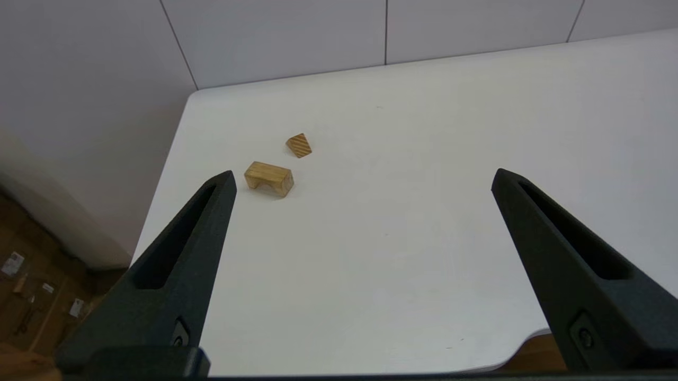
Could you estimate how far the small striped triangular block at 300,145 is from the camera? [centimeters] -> 53.6 centimeters.
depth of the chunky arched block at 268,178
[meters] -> 0.466 meters.
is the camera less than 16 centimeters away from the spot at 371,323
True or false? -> False.
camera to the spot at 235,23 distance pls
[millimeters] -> 615 millimeters.
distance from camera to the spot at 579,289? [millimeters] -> 79 millimeters.
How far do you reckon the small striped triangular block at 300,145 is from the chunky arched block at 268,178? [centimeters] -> 9.4 centimeters.
